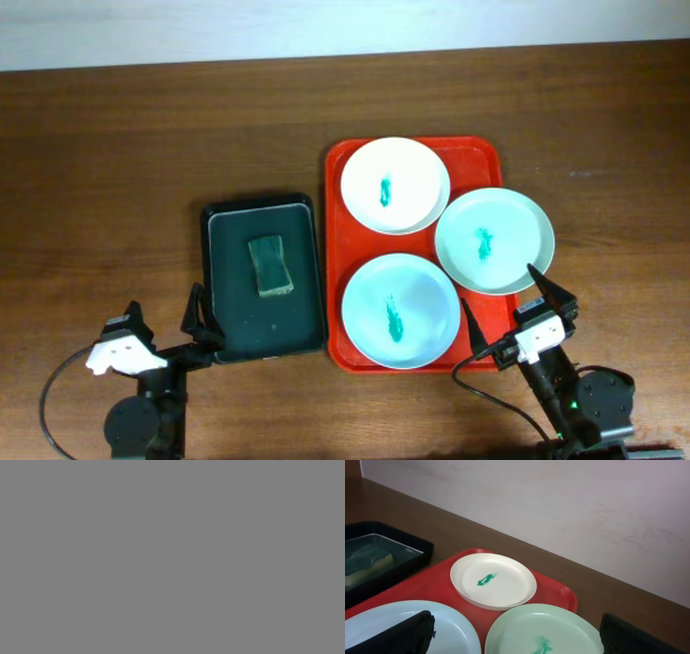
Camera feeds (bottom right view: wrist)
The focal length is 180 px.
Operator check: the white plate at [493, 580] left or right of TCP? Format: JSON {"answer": "left"}
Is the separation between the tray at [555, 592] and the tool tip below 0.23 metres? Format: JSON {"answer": false}
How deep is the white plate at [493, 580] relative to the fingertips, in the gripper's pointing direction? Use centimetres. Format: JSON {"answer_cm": 26.9}
